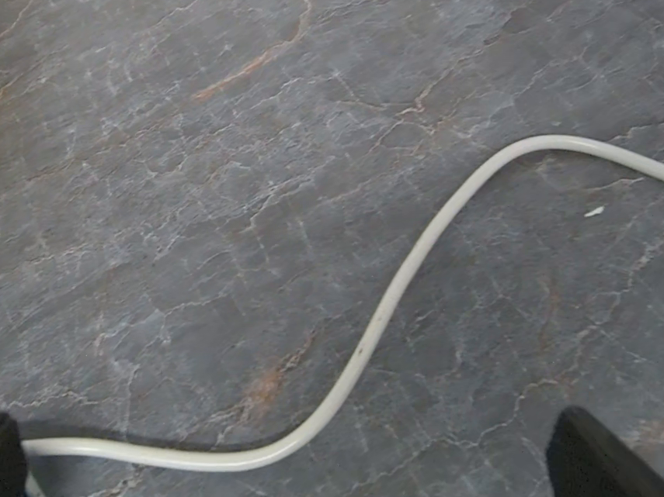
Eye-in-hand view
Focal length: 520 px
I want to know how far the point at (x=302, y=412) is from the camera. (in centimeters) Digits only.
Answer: 23.1
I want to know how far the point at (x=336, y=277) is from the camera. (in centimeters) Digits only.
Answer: 25.3
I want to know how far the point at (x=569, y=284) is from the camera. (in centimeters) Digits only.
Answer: 23.7
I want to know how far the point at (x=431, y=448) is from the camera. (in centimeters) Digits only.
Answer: 21.9
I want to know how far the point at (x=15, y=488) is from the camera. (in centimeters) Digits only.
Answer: 9.7
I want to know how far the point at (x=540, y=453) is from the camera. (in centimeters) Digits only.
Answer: 21.4
